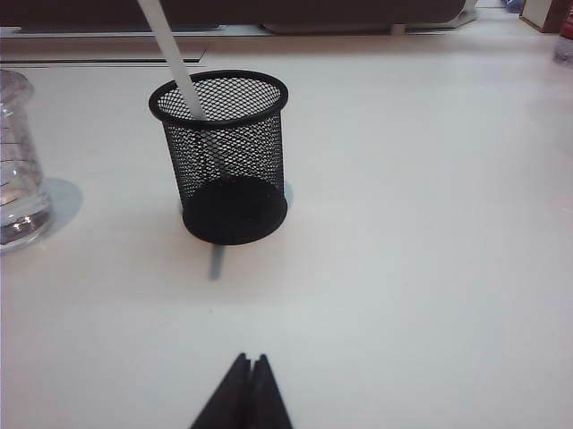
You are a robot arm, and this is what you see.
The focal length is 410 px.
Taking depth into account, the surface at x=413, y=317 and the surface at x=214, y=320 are twelve centimetres apart.
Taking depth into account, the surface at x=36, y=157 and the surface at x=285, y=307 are twenty-one centimetres apart.
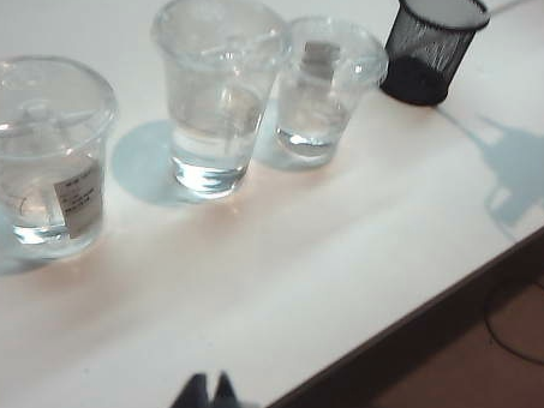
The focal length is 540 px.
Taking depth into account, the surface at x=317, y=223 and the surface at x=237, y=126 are twelve centimetres apart.
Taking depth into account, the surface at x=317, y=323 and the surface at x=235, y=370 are seven centimetres apart.
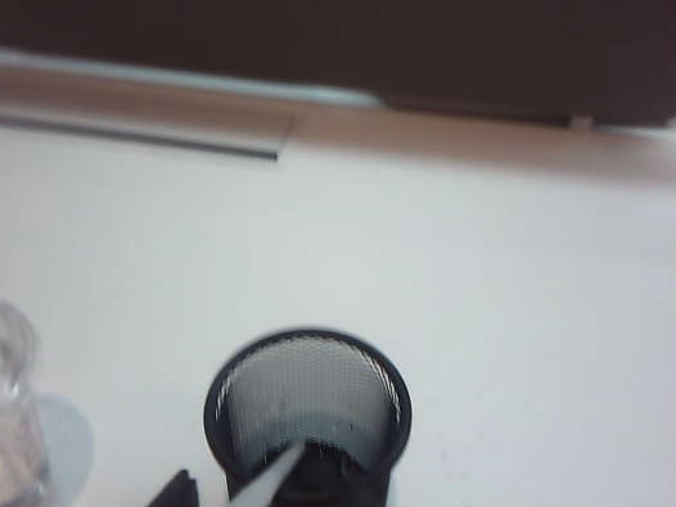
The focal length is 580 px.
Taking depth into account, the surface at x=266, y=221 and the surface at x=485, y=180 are twenty-three centimetres apart.
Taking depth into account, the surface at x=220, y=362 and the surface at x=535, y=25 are forty-six centimetres apart.
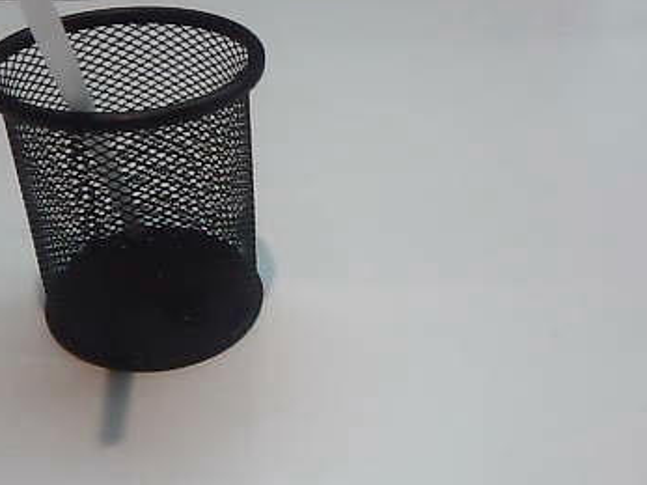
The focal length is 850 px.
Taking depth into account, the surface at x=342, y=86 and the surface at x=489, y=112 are eight centimetres apart.
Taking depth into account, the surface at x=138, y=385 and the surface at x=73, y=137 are nine centimetres apart.
